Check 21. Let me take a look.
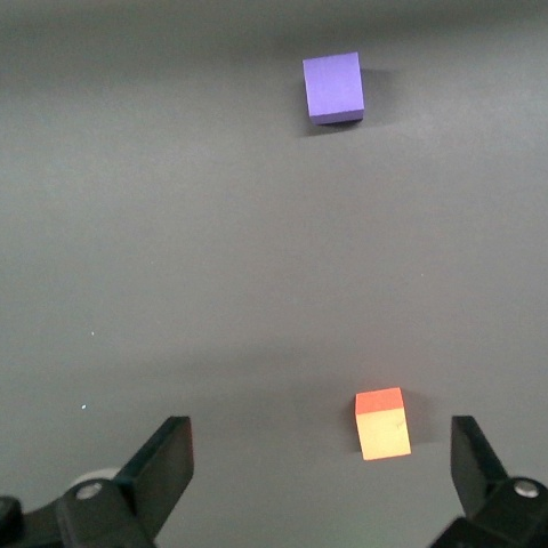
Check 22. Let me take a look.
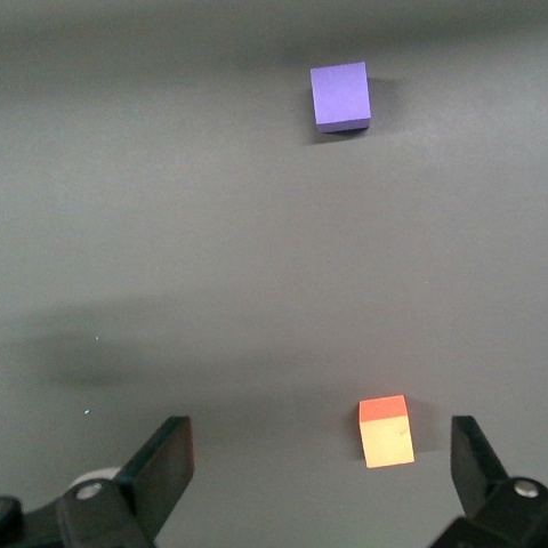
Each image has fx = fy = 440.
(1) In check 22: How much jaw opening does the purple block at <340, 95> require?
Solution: about 62 mm
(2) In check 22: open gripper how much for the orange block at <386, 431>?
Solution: about 64 mm
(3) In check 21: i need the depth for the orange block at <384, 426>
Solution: about 550 mm
